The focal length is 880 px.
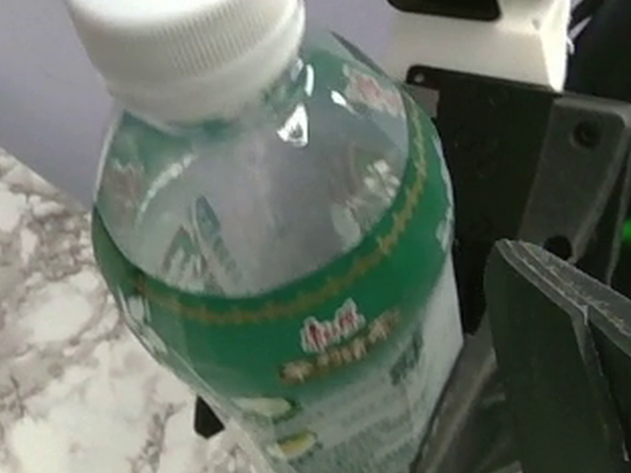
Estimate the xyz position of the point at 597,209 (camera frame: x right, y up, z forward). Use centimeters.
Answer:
(7.6, 0.8, 23.9)

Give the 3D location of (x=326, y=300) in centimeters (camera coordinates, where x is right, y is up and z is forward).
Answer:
(0.2, -1.0, 13.8)

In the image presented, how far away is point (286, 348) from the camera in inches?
5.61

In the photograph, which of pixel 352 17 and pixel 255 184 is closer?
pixel 255 184

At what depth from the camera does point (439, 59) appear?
28.8cm

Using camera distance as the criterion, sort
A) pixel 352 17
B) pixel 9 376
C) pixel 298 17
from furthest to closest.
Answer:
pixel 352 17 → pixel 9 376 → pixel 298 17

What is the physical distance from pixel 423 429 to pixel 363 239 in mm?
94

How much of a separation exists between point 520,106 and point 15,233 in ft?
2.084

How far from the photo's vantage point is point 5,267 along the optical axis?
76.3cm

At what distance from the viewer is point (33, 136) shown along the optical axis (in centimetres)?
89.2

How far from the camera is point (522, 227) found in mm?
246

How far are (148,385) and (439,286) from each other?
25.11 inches

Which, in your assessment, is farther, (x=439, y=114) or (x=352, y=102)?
(x=439, y=114)

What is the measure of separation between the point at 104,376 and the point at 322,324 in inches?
25.34

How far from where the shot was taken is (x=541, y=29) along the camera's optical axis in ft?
0.892

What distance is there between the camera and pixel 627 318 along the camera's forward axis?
0.109 meters

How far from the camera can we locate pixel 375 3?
30.15 inches

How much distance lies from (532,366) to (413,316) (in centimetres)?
3.1

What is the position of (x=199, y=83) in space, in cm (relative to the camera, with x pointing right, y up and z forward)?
(-1.5, 2.0, 11.5)

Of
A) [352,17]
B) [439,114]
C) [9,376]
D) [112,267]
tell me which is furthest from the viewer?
[352,17]

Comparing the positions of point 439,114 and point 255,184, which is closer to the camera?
point 255,184

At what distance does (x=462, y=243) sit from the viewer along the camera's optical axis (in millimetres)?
281

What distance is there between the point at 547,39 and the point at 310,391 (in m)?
0.164
